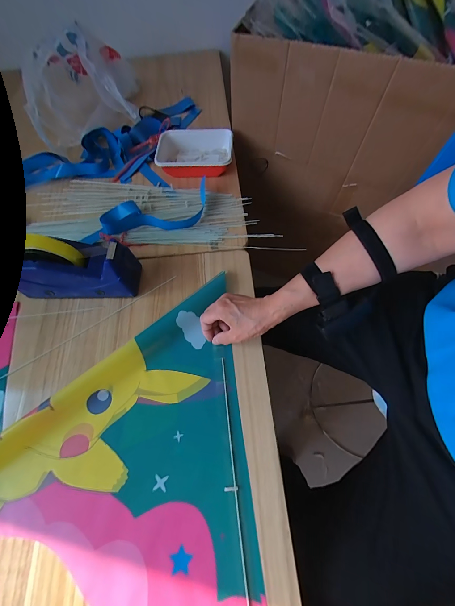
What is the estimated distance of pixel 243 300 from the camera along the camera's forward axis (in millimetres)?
366

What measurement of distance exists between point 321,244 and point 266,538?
68.3 centimetres

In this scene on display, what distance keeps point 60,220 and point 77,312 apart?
0.234m

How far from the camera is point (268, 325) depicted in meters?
0.344

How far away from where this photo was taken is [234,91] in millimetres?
509

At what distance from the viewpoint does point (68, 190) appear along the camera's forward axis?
22.45 inches

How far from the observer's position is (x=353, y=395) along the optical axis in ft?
2.848

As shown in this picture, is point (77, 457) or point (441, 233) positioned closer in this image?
point (441, 233)

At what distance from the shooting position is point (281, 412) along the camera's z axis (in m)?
0.830

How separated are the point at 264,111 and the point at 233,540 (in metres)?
0.749

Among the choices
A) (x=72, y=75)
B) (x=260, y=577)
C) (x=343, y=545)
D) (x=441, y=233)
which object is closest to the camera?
(x=441, y=233)

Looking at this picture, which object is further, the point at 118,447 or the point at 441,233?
the point at 118,447

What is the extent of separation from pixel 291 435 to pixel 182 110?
40.22 inches

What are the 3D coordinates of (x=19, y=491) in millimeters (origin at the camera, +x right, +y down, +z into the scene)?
(-281, 255, 338)

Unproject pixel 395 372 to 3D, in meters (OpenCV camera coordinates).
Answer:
(0.245, 0.102, 0.365)

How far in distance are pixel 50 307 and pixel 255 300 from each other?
14.77 inches

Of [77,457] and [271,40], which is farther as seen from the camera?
[271,40]

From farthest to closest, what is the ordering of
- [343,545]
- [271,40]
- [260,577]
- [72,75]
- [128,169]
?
1. [72,75]
2. [128,169]
3. [271,40]
4. [343,545]
5. [260,577]

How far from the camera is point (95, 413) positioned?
0.376 meters

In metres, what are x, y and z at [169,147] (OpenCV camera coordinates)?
(-0.139, -0.373, 0.597)

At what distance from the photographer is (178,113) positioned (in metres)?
0.686

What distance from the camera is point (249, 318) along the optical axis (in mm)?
345

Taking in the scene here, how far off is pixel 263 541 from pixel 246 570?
0.035 metres
